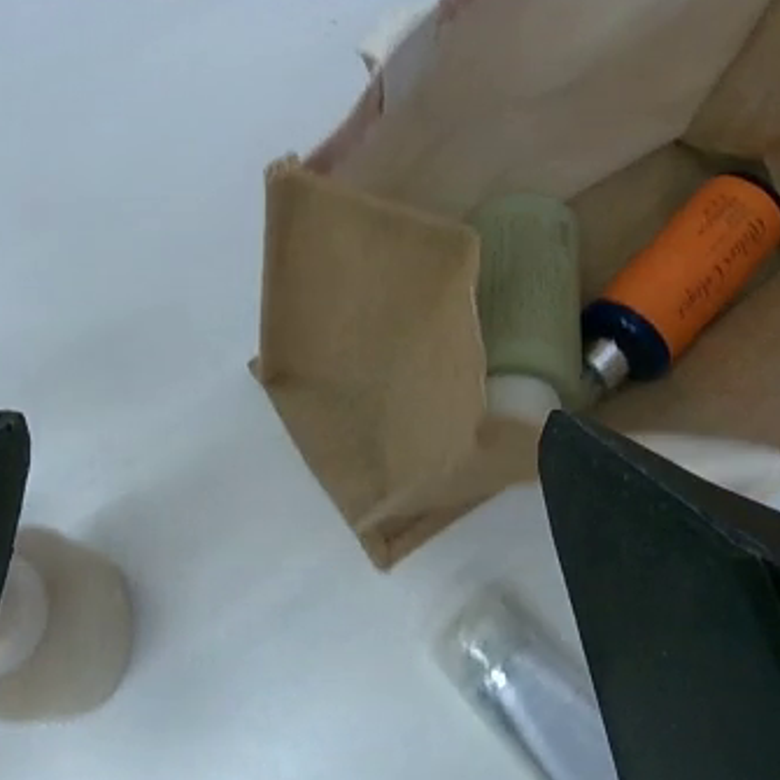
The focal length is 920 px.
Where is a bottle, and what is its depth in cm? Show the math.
Pixel: (688, 275)
Endpoints: (644, 249), (713, 315)
Size in pixels = √((713 − 644)² + (315 − 249)²) = 95 px
Actual size ≈ 5.2 cm
Distance from the camera = focal length × actual size / size in pixels = 920 × 5.2 / 95 = 50.4 cm
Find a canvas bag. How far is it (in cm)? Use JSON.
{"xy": [734, 1], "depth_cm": 47.6}
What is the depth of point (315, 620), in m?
0.505
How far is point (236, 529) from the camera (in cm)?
52.5
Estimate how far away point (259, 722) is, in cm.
48.5
